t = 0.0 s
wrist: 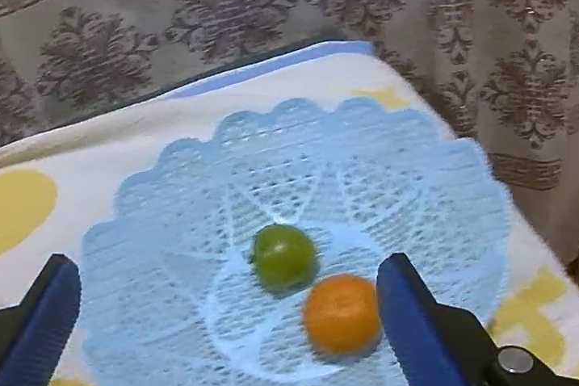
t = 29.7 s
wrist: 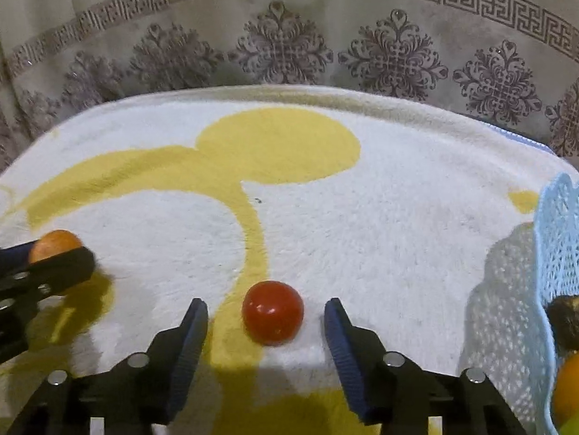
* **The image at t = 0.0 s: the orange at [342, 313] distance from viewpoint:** 20 cm
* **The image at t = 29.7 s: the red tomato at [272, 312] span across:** 3 cm
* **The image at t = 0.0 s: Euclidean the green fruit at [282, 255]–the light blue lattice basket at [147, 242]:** 8 cm
